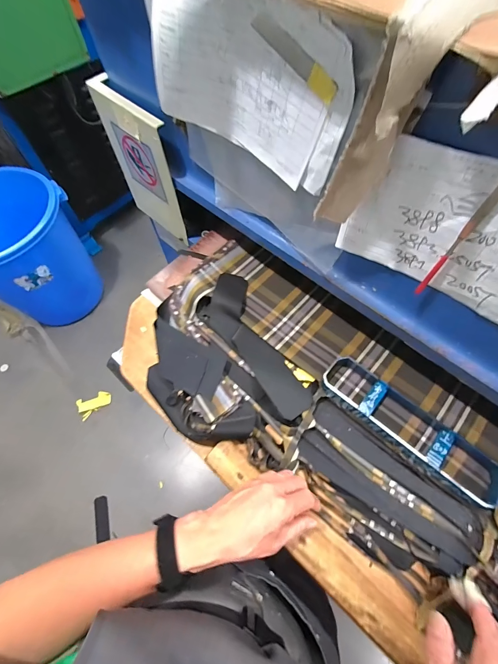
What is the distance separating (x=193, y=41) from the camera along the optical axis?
31.7 cm

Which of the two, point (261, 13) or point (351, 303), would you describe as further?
point (351, 303)

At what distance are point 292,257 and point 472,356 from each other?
273 millimetres

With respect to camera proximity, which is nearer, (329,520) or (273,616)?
(273,616)

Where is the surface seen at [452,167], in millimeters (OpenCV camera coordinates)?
(171, -139, 256)

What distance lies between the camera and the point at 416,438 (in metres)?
0.43

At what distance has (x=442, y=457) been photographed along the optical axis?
1.332 ft

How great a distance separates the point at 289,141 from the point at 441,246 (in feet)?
0.67

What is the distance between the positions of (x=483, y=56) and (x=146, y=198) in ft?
2.11

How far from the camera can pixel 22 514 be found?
4.253ft

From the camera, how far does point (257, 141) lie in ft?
1.24

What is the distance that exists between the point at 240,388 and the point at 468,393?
0.34m

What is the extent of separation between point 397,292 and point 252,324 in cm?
22.6

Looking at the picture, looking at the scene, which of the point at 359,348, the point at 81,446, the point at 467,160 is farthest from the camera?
the point at 81,446

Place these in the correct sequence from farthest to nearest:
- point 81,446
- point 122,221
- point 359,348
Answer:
point 122,221 → point 81,446 → point 359,348

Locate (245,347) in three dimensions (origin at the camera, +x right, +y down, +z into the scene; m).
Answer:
(-0.005, 0.026, 0.496)

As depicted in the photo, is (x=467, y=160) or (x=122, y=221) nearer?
(x=467, y=160)

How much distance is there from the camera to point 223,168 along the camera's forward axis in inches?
18.33

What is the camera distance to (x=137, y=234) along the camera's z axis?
1.81 metres

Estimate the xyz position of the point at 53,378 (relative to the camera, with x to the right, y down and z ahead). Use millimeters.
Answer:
(-1044, 249, 1618)

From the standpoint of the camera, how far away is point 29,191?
48.34 inches

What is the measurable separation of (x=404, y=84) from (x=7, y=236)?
1.49 meters

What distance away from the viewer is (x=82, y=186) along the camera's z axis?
5.220 ft
